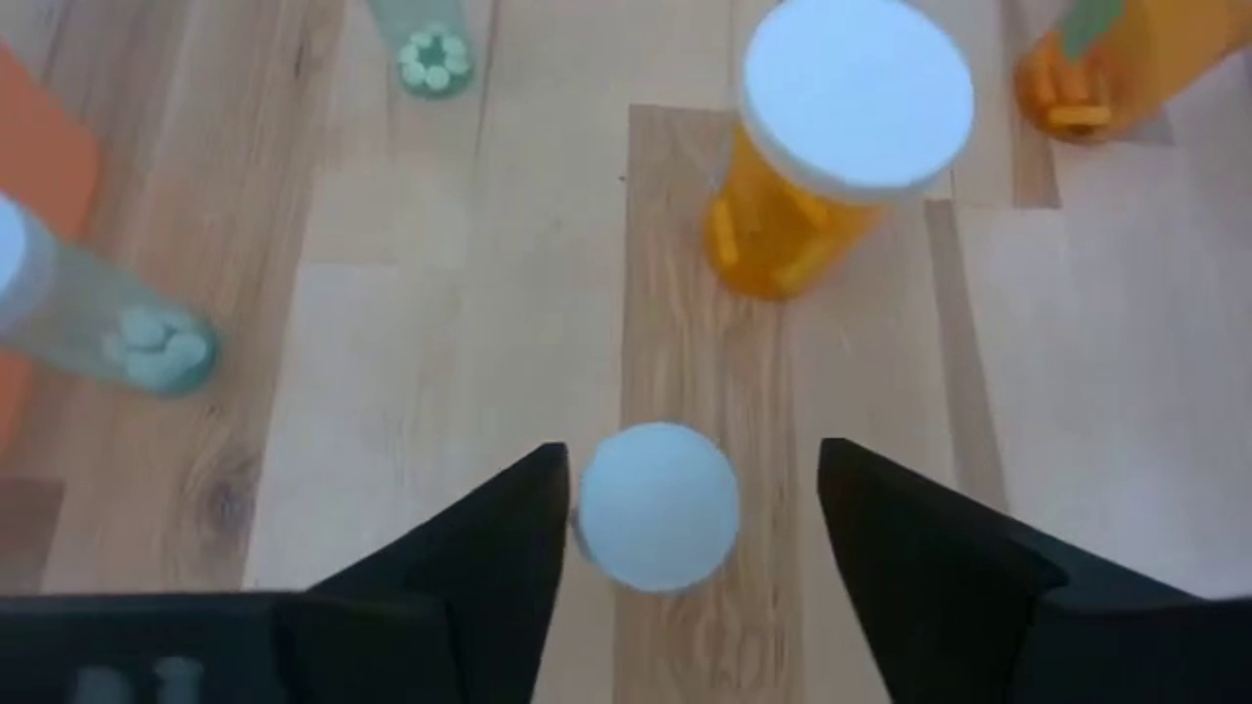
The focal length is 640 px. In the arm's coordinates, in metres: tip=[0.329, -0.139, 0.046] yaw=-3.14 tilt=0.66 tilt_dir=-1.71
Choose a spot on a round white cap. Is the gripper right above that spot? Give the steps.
Round white cap: at (658, 503)
Where the gripper would land: (690, 469)
Offset right in the picture ≈ -0.007 m
Offset up in the picture ≈ -0.007 m
Picture right, in the arm's axes = (cos(yaw), sin(yaw)) = (cos(-3.14), sin(-3.14)) = (-1.000, -0.002)
Picture up, in the arm's axes = (-sin(yaw), cos(yaw)) = (0.002, -1.000)
Move = offset right × picture right + offset up × picture up = -0.007 × (-1.000, -0.002) + (-0.007) × (0.002, -1.000) = (0.007, 0.007) m
Goal = tip + move = (0.329, -0.139) + (0.007, 0.007) = (0.336, -0.132) m
Distance to move = √(0.007² + 0.007²) = 0.010 m
Lined up (within 0.02 m)? 0.010 < 0.02, so yes
